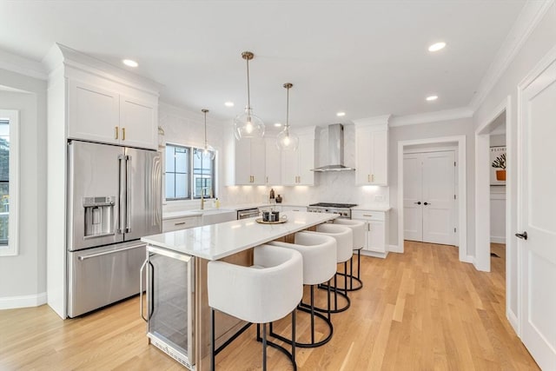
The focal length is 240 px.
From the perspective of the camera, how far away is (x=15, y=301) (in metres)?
2.60

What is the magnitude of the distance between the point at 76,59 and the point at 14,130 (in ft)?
3.47

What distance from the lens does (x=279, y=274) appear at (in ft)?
4.94

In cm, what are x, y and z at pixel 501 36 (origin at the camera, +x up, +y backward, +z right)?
(134, -218, 202)

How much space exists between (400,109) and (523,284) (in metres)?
3.11

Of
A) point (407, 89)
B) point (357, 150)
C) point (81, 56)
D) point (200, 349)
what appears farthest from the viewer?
point (357, 150)

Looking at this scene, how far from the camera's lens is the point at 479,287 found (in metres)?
3.17

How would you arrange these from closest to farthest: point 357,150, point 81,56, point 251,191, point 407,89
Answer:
point 81,56 → point 407,89 → point 357,150 → point 251,191

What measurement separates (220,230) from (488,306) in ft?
10.0

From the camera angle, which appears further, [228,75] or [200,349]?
[228,75]

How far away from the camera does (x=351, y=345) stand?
2.04 m

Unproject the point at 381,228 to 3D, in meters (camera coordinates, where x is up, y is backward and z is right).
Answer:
(-0.77, -4.39, 1.89)

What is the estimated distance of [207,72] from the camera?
2855mm

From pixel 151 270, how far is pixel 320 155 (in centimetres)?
443

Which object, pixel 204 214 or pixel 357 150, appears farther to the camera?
pixel 357 150

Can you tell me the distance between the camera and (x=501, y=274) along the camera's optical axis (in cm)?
361

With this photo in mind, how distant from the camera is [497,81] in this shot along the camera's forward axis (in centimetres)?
277

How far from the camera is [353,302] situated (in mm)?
2781

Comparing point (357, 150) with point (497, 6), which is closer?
point (497, 6)

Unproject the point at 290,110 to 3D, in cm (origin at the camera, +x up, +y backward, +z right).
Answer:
(134, -432, 23)

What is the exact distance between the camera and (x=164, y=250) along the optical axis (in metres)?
1.87

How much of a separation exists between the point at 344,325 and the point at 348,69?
2.74 meters

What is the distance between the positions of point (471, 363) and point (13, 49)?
4.90 m
